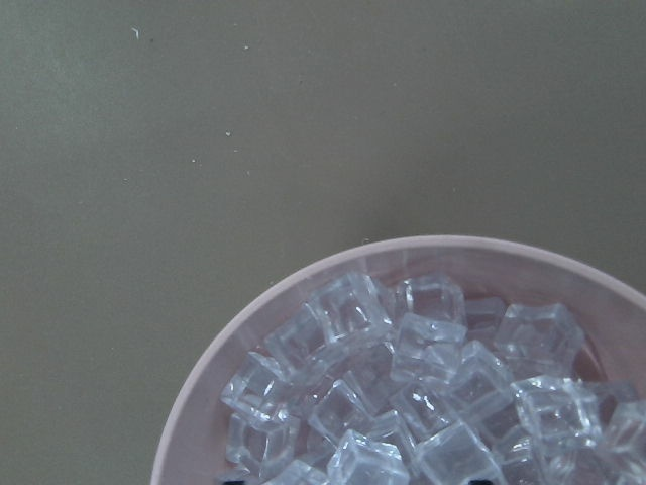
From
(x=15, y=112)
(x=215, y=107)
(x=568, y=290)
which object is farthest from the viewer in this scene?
(x=15, y=112)

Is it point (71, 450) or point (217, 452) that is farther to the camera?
point (71, 450)

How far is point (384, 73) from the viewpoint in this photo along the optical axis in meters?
0.25

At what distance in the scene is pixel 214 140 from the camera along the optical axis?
26.7cm

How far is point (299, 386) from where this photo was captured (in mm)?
189

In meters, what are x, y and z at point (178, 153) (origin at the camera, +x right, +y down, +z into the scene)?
(-0.084, -0.053, 0.270)

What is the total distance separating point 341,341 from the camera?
0.600ft

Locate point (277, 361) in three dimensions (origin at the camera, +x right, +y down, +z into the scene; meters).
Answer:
(-0.018, 0.046, 0.185)

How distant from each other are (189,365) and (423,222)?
0.15 metres

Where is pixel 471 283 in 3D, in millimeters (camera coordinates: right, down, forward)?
(58, 15, 185)

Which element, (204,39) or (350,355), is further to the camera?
(204,39)

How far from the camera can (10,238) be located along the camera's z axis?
0.29 metres

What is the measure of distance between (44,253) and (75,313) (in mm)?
42

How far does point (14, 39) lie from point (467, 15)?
27.4 centimetres

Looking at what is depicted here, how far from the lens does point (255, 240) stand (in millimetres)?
260

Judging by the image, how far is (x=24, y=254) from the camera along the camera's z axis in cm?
28.6

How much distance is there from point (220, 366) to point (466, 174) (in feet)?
0.51

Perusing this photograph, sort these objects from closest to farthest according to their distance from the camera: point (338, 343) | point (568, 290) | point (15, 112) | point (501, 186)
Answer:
1. point (568, 290)
2. point (338, 343)
3. point (501, 186)
4. point (15, 112)

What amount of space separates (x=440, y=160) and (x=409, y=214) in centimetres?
3.2

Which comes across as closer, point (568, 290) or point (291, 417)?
point (568, 290)

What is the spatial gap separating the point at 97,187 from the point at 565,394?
263mm

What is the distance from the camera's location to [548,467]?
0.583 feet

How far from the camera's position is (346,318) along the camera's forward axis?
0.18m
